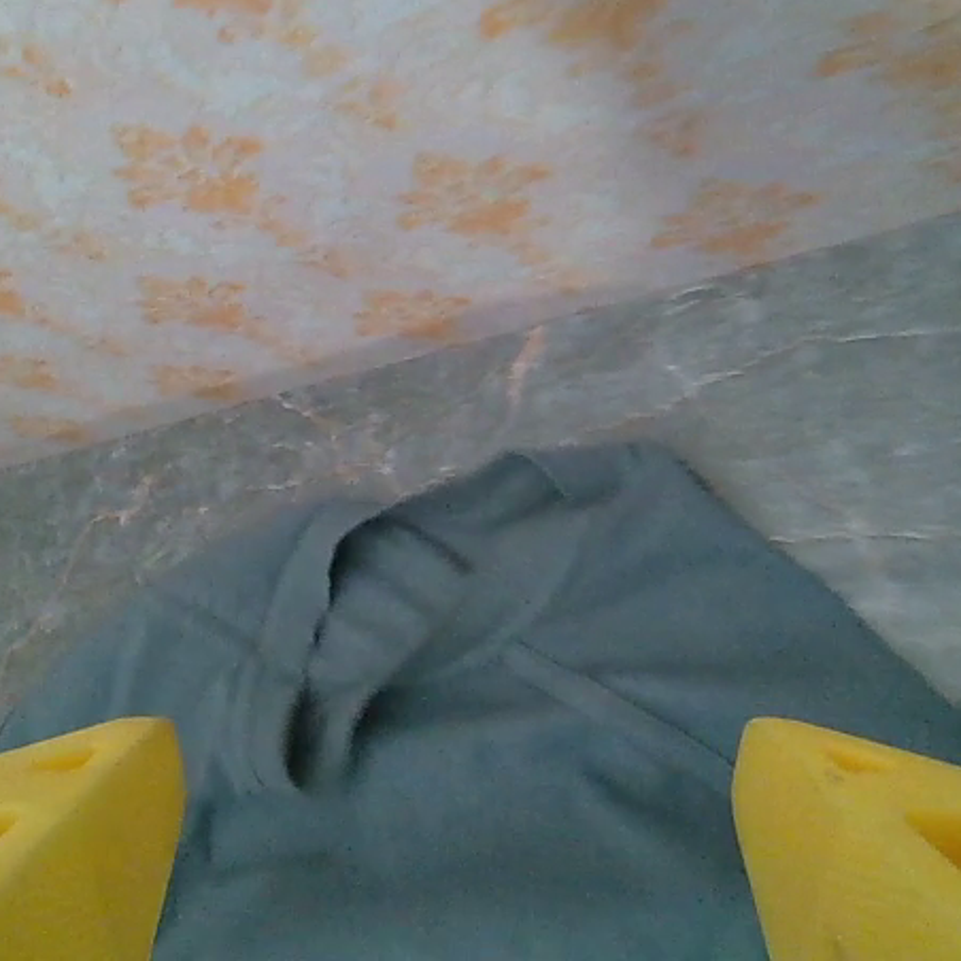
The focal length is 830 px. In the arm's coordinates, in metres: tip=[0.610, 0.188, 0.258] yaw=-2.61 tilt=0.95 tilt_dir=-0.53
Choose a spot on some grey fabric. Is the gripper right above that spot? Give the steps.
Grey fabric: pixel (462, 704)
Where the gripper would land: (848, 743)
Error right in the picture: about -0.139 m
Error up in the picture: about 0.014 m
Picture right, in the arm's axes = (cos(yaw), sin(yaw)) = (cos(-2.61), sin(-2.61)) = (-0.862, -0.507)
Picture up, in the arm's axes = (-sin(yaw), cos(yaw)) = (0.507, -0.862)
Move = error right * picture right + error up * picture up = -0.139 * (-0.862, -0.507) + 0.014 * (0.507, -0.862) = (0.127, 0.058) m
New position = tip + move = (0.610, 0.188) + (0.127, 0.058) = (0.737, 0.246) m
Length of the move = sqrt(0.127^2 + 0.058^2) = 0.140 m
Lined up (within 0.02 m)? 0.140 >= 0.02, so no
